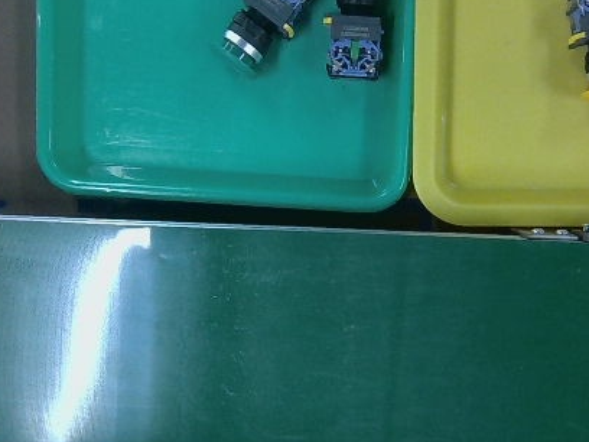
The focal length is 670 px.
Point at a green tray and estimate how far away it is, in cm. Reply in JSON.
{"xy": [145, 110], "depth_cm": 46.9}
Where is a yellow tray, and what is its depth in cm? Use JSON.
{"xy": [511, 149], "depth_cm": 47.0}
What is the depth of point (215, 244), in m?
0.414
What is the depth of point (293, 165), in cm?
47.4
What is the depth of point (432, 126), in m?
0.444
